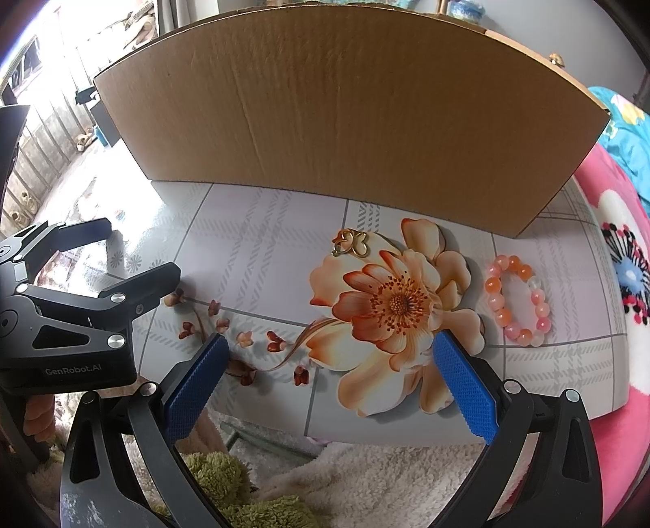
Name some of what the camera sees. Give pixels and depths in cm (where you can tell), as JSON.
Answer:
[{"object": "floral desk", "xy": [260, 228], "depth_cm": 14.2}, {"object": "beaded bracelet", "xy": [517, 299]}, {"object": "cardboard box", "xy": [345, 114], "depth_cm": 9.5}, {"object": "gold pendant", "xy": [350, 243], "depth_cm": 13.7}]

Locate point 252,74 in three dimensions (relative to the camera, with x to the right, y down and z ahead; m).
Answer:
(-0.035, -0.083, 0.080)

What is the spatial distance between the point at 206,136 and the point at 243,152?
0.025m

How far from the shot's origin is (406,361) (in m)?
0.108

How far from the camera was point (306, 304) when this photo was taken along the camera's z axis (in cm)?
12.1

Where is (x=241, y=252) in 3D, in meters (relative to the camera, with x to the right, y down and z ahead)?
(-0.052, -0.009, 0.135)

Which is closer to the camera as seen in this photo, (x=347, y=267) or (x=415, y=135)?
(x=415, y=135)

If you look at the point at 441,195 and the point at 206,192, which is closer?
the point at 441,195

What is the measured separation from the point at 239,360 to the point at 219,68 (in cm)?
13.7

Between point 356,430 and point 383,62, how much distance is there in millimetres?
151

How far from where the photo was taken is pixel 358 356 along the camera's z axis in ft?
0.359

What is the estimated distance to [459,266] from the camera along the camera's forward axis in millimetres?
131

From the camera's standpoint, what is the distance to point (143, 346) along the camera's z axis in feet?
0.353

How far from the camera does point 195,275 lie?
0.128 meters

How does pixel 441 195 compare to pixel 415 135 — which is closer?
pixel 415 135

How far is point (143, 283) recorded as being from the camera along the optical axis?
9.5 centimetres

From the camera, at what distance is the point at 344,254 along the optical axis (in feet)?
0.439

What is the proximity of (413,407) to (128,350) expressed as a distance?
12.0 cm
